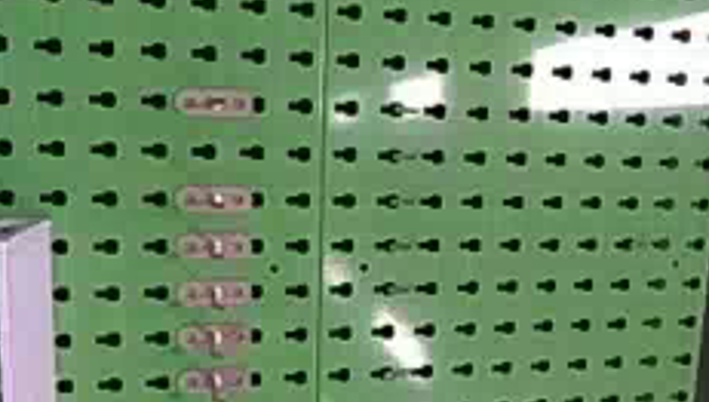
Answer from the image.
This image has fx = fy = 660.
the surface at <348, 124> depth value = 71.6 cm
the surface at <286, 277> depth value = 71.8 cm
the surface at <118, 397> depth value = 69.2 cm
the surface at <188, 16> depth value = 67.1 cm
